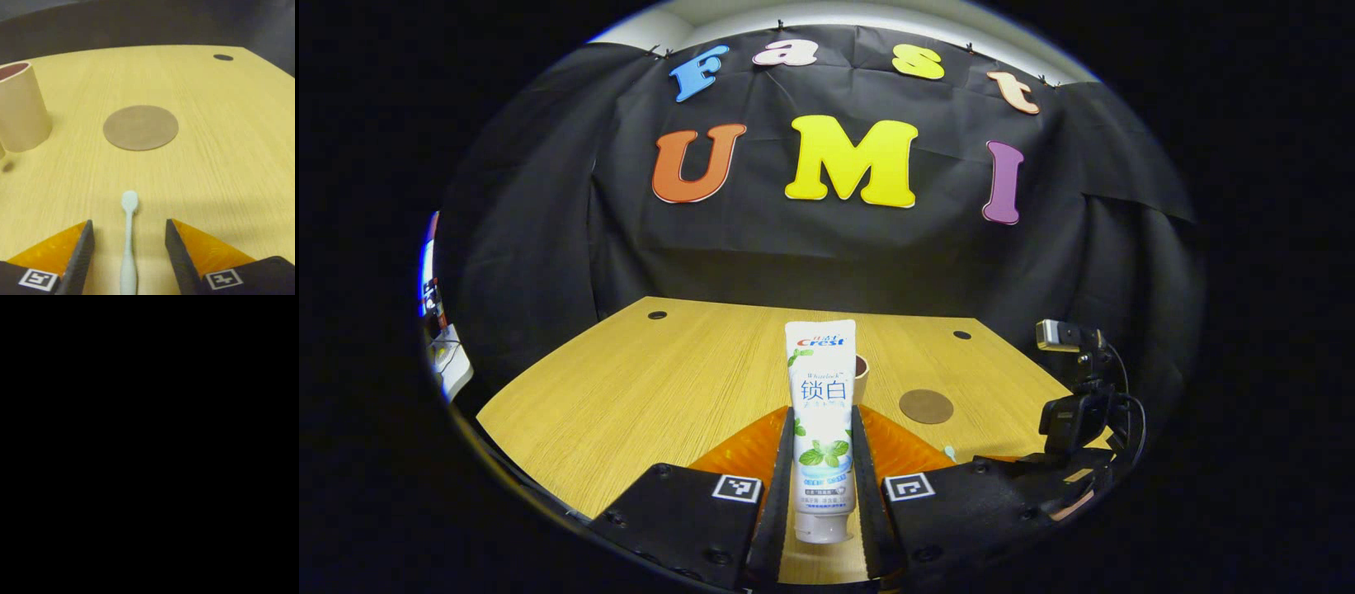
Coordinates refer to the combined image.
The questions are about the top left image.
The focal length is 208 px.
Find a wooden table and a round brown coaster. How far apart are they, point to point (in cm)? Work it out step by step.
Wooden table: pixel (266, 151), depth ≈ 20.8 cm
Round brown coaster: pixel (142, 127), depth ≈ 26.4 cm
Gap in the image plane ≈ 15.0 cm
Depth gap = 26.4 − 20.8 = 5.6 cm
Straight-line distance = √(gap in the image plane² + depth gap²) = √(15.0² + 5.6²) = 16.0 cm
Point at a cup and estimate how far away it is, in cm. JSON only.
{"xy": [13, 108], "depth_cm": 19.9}
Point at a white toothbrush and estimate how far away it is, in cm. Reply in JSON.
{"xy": [128, 262], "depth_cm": 11.6}
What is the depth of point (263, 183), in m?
0.17
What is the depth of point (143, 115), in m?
0.29
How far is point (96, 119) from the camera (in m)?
0.29
